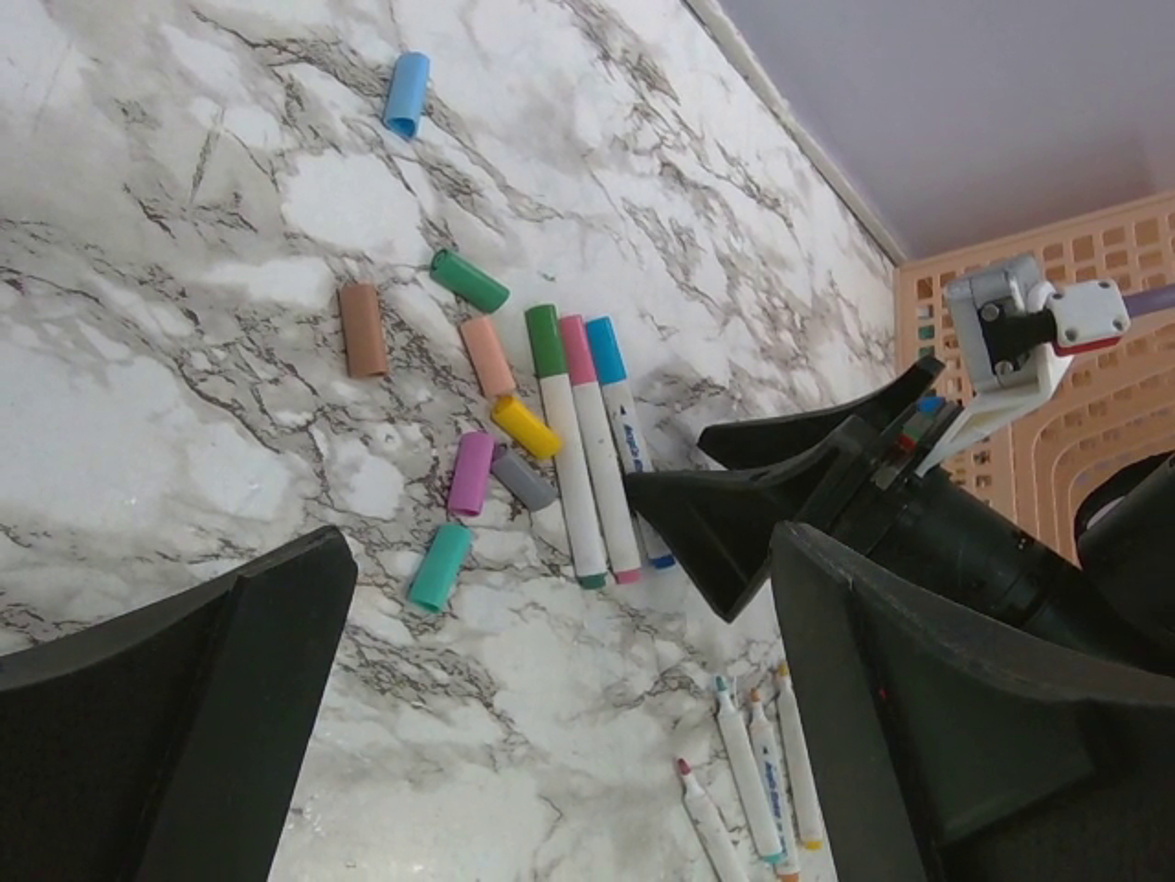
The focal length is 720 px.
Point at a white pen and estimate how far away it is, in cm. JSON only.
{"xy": [704, 813], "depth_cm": 35.4}
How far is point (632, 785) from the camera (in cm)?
32.2
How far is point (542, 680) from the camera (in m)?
0.289
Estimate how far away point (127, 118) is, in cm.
19.8
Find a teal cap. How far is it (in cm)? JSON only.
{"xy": [434, 579], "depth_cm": 24.7}
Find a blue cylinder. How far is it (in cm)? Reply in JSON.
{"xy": [410, 74], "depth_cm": 26.5}
